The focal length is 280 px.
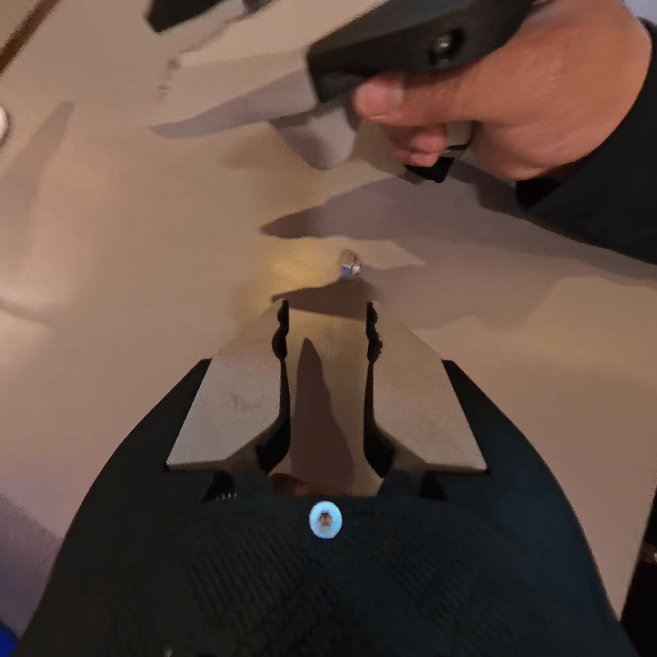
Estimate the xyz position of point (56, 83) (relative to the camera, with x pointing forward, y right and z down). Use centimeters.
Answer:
(24.3, -24.0, -21.6)

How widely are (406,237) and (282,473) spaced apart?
0.586ft

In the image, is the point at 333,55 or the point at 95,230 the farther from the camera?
the point at 95,230

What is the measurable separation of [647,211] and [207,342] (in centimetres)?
25.3

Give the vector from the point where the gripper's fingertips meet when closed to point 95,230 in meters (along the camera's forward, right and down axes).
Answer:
(0.061, -0.180, -0.062)

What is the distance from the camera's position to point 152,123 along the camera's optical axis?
0.343 feet

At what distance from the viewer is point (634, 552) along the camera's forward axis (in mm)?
154

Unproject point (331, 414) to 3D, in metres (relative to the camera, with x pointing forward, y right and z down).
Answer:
(0.178, 0.002, 0.056)

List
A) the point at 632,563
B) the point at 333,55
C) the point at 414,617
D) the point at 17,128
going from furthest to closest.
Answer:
the point at 17,128
the point at 632,563
the point at 333,55
the point at 414,617

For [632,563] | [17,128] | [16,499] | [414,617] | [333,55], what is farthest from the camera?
[17,128]

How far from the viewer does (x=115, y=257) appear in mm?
208

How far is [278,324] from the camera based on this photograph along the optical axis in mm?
111

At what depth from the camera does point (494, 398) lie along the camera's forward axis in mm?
174

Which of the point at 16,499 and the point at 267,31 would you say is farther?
the point at 16,499

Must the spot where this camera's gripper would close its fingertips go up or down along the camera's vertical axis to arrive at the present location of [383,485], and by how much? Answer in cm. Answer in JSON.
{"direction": "down", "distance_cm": 4.8}

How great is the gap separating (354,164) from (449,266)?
0.11 m

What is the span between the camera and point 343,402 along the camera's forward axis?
17.9 centimetres

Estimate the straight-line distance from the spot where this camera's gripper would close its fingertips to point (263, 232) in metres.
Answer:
0.09

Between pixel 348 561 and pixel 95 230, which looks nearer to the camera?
pixel 348 561

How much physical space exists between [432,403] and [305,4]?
118 mm

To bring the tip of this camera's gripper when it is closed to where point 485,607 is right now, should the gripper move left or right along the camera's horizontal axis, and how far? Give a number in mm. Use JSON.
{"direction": "right", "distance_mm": 23}

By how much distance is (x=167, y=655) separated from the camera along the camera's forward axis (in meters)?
0.04

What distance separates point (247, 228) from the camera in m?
0.21

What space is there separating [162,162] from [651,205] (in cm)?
30.8

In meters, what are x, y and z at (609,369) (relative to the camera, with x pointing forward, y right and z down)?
(0.172, 0.176, 0.026)

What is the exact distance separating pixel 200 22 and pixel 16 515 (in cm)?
40.6

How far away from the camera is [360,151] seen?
212mm
